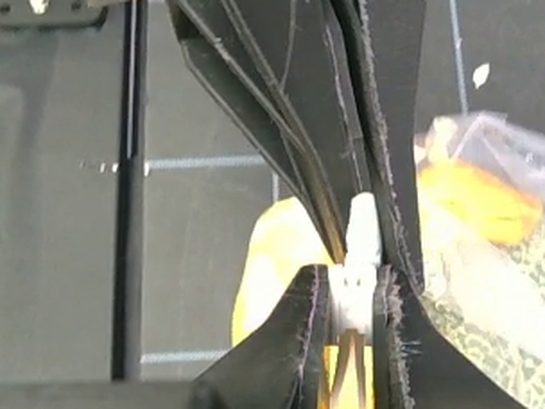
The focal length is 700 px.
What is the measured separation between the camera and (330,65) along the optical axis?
12.5 cm

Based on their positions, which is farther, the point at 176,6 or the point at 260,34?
the point at 176,6

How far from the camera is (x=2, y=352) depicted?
0.37 meters

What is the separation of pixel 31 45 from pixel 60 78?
0.090ft

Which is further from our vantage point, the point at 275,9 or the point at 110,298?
the point at 110,298

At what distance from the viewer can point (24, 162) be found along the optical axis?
400 millimetres

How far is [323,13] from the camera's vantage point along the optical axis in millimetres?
121

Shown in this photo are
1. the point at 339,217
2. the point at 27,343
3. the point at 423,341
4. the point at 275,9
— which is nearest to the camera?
the point at 423,341

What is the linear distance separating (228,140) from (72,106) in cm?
8.9

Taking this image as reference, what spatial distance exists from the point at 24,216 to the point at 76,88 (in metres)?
0.08

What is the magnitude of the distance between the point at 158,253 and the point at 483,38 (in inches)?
8.68

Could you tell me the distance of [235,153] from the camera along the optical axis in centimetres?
39.4

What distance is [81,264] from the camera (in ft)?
1.25

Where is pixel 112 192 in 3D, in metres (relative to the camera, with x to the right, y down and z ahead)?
(-0.085, -0.006, 0.391)

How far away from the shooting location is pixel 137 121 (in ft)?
1.32

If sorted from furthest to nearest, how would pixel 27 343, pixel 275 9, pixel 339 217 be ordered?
pixel 27 343 > pixel 339 217 > pixel 275 9

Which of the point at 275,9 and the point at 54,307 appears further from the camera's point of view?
the point at 54,307

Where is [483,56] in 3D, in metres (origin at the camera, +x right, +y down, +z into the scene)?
(0.122, -0.086, 0.395)

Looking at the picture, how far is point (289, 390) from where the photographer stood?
0.274 ft

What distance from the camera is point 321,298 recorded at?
0.402ft

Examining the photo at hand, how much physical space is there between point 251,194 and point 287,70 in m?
0.26

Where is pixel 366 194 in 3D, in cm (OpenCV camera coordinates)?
(1.9, -0.2, 14.0)
